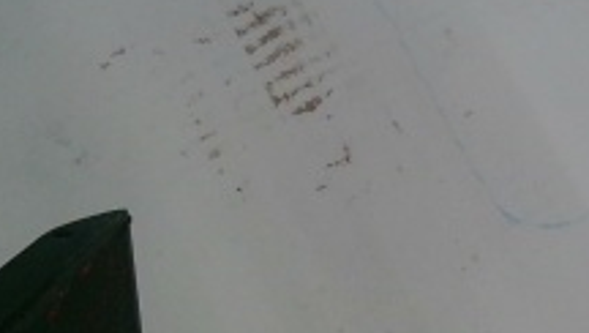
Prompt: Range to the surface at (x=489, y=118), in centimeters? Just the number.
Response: 31.3

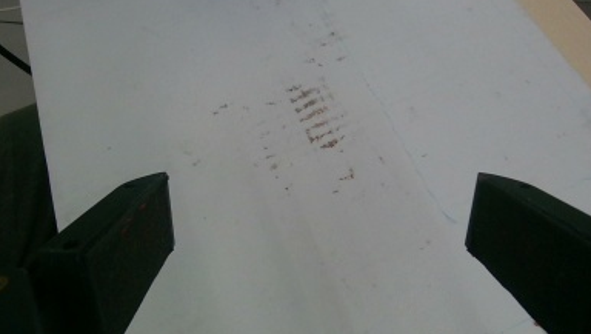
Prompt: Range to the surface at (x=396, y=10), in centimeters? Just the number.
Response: 36.2

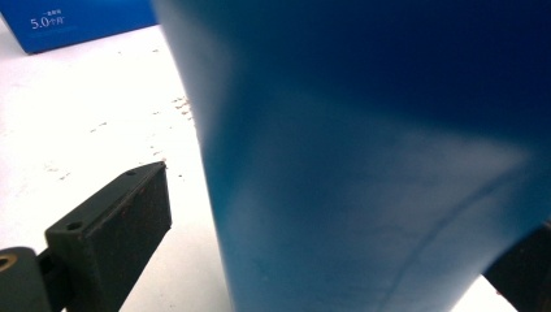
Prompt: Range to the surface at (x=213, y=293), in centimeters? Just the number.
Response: 15.0

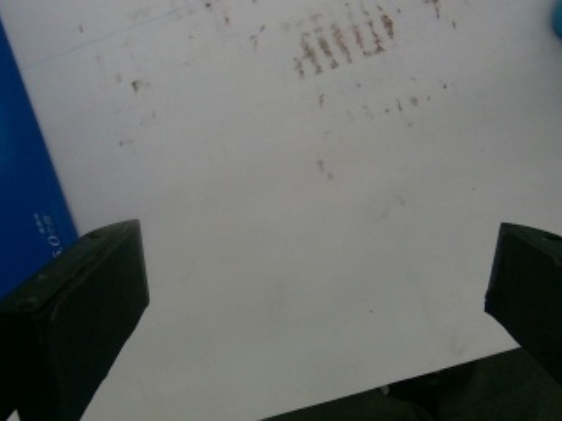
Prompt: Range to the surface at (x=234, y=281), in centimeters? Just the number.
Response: 27.4

